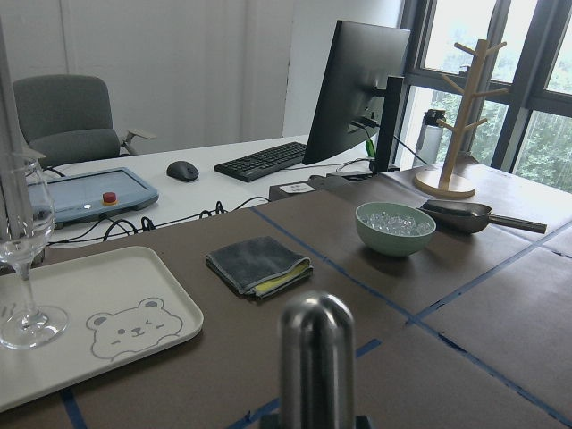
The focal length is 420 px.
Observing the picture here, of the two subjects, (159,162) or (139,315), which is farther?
(159,162)

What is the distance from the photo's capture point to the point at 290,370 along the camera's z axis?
10.7 centimetres

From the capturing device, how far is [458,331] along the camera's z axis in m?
0.540

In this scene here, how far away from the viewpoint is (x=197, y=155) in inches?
55.98

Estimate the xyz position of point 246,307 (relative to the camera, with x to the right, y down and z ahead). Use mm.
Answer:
(-53, 118, 546)

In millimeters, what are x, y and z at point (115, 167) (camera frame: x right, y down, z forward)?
(-511, -148, 1245)

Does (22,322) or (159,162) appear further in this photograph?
(159,162)

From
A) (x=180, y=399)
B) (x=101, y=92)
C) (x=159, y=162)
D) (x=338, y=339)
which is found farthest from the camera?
(x=101, y=92)

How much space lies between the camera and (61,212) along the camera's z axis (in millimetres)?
902

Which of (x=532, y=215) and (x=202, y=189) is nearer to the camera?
(x=532, y=215)

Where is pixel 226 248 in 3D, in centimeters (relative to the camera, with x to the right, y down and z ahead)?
(-9.3, 4.8, 64.6)

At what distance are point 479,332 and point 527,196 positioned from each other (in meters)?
0.640

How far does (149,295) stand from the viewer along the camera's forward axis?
0.547 m

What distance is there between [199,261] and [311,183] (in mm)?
515

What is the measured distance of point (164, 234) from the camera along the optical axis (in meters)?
0.700

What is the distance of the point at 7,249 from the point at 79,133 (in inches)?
69.07

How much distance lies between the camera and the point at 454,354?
1.638 feet

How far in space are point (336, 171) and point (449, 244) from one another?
2.188 ft

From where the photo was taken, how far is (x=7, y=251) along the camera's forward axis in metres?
0.403

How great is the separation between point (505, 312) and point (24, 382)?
23.40 inches

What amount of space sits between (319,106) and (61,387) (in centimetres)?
72.1

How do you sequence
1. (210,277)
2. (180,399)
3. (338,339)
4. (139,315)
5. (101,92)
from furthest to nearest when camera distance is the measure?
1. (101,92)
2. (210,277)
3. (139,315)
4. (180,399)
5. (338,339)

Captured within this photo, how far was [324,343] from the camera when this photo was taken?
4.11 inches
